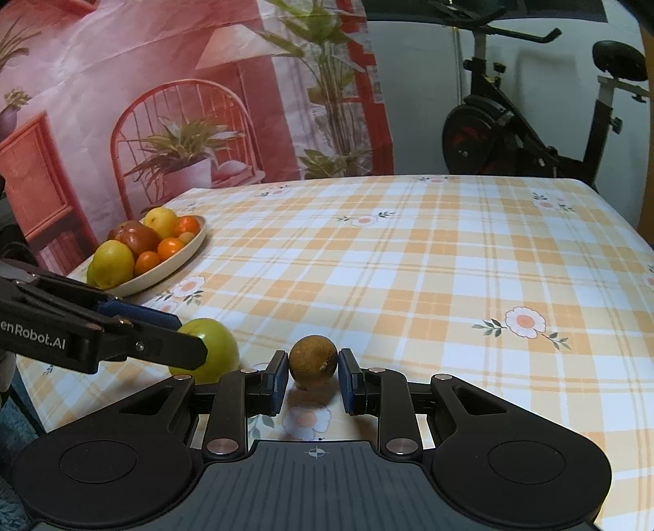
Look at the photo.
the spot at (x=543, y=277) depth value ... 0.20 m
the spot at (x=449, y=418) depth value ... 0.07 m
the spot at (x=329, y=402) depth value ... 0.17 m
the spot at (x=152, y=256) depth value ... 0.32 m
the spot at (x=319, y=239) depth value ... 0.34 m
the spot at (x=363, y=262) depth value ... 0.28 m
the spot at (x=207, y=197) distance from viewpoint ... 0.62 m
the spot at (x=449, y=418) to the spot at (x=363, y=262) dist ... 0.22 m
